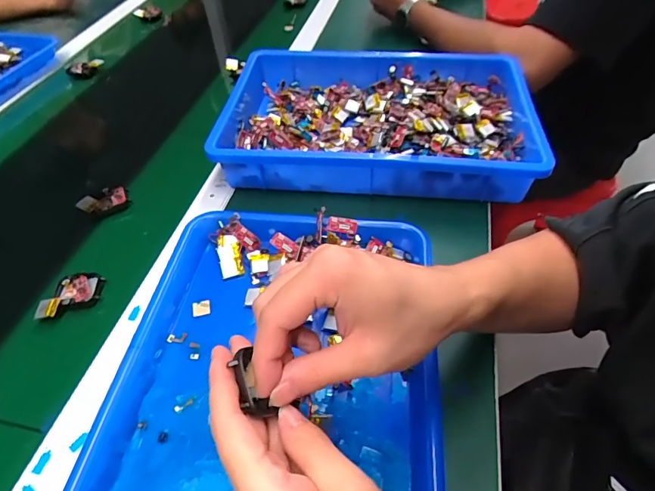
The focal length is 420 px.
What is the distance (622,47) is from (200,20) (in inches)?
48.73

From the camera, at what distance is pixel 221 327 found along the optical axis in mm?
390

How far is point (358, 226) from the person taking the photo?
0.430 metres

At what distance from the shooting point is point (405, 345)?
22.3cm

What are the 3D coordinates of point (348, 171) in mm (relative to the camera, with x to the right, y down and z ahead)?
(23, -81, 460)

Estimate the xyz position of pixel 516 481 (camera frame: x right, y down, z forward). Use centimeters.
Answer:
(16.6, 20.7, 37.1)

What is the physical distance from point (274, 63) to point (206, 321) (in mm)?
393

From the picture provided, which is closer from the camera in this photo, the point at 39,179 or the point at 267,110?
the point at 267,110

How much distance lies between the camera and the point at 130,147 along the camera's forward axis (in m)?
1.410

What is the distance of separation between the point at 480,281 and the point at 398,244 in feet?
0.558

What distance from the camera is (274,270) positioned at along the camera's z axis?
0.412 m

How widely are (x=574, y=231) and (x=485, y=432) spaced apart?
6.76 inches

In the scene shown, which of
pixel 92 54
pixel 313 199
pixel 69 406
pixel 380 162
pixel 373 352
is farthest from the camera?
pixel 92 54

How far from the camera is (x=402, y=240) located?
1.429 feet

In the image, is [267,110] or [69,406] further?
[267,110]

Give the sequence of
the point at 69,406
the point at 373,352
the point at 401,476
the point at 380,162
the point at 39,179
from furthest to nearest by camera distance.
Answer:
the point at 39,179
the point at 380,162
the point at 69,406
the point at 401,476
the point at 373,352

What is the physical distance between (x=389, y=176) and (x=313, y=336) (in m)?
0.253

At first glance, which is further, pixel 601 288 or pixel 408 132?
pixel 408 132

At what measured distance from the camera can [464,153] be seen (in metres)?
0.499

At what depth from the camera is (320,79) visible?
61.3 cm

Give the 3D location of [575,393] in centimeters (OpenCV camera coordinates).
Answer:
(27.7, 16.6, 47.3)

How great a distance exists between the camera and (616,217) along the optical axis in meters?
0.322

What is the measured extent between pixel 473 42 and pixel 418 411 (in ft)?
1.910
